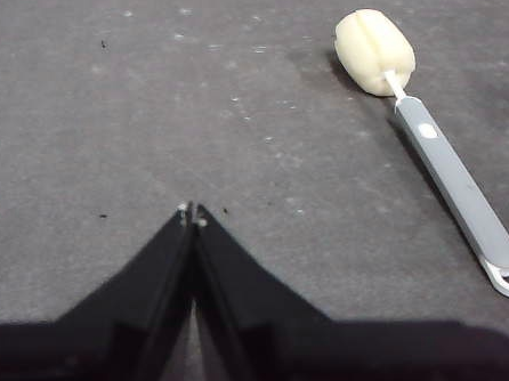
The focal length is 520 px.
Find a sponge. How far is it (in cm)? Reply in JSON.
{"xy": [372, 48], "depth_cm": 41.3}
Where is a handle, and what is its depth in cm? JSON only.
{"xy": [499, 257], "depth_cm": 26.9}
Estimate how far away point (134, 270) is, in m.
0.095
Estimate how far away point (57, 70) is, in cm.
45.9
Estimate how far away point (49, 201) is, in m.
0.313
